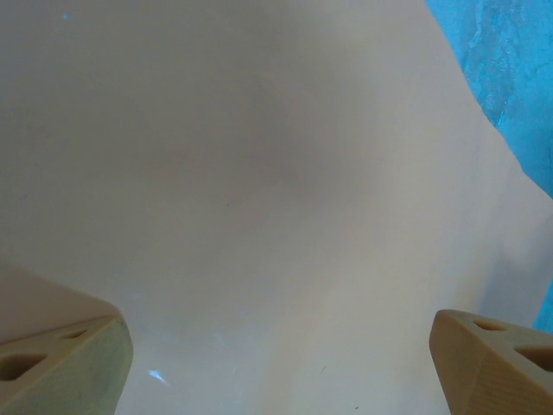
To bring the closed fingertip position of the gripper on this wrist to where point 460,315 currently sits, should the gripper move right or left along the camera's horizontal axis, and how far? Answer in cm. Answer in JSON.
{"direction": "right", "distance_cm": 4.7}

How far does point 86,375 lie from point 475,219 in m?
0.24

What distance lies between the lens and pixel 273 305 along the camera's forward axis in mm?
126

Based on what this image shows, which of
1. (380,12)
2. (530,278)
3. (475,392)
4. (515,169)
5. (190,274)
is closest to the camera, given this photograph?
(475,392)

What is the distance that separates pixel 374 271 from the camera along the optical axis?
0.541ft

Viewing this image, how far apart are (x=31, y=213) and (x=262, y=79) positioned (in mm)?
72

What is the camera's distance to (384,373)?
0.630 ft

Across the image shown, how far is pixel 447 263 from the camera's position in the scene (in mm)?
217

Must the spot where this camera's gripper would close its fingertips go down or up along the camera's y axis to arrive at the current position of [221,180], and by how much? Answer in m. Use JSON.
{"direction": "up", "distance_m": 0.042}

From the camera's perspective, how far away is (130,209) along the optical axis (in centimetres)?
8.7

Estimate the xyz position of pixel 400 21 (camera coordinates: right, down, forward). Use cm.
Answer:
(5.4, -7.8, 14.2)

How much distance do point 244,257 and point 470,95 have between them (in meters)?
0.17

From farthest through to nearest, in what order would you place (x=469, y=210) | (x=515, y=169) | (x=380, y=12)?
1. (x=515, y=169)
2. (x=469, y=210)
3. (x=380, y=12)

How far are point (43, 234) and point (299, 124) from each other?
83mm

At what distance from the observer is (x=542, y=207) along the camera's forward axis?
1.094 ft

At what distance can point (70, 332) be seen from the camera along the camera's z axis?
81mm

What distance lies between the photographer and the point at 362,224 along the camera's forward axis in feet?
0.50

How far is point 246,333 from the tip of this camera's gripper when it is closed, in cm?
3.1

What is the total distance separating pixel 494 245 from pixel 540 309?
236 millimetres

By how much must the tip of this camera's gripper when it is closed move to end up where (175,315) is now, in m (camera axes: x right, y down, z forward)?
(-0.030, -0.001, 0.008)

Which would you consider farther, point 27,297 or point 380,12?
point 380,12

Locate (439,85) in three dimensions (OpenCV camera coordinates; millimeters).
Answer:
(85, -61, 171)

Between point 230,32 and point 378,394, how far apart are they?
20.0cm

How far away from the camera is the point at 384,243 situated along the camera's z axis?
6.53 inches

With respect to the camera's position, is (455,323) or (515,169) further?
(515,169)

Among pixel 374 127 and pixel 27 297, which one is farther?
pixel 374 127

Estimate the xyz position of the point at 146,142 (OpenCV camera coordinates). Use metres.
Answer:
(-0.033, -0.016, 0.087)
